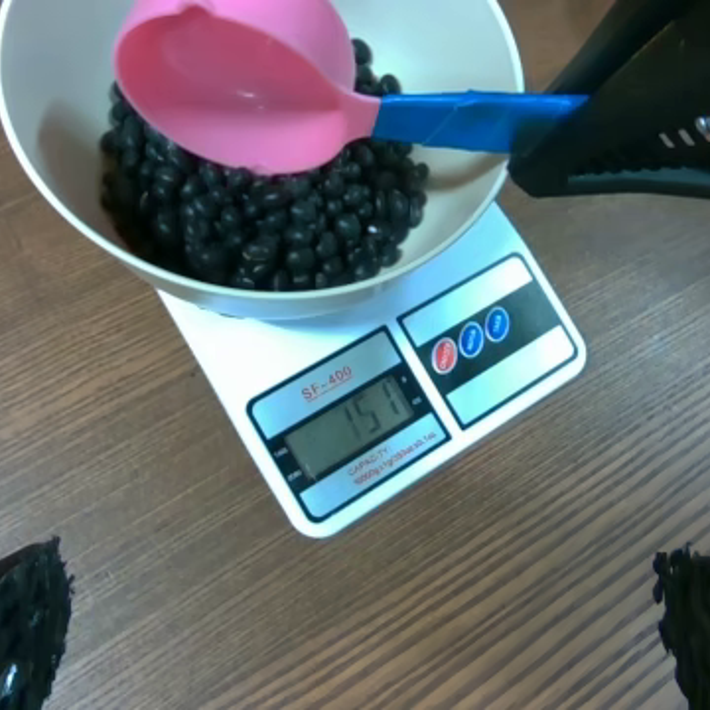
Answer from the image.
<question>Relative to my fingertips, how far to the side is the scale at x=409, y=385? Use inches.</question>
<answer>From here, 0.5 inches right.</answer>
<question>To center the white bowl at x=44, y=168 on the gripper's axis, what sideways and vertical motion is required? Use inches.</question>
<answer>Go 3.9 inches left and 1.6 inches up.</answer>
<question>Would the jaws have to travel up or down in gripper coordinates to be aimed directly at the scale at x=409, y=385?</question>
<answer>Go down.</answer>
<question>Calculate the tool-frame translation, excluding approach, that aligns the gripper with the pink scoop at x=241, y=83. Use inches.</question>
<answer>Shift 1.7 inches left and 2.4 inches up.</answer>
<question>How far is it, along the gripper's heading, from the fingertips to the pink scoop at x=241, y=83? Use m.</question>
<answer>I'd say 0.142 meters.</answer>
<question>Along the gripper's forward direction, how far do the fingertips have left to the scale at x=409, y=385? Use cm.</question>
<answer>16.6 centimeters.</answer>
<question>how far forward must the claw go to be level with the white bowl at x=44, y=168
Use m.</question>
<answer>0.121 meters.</answer>
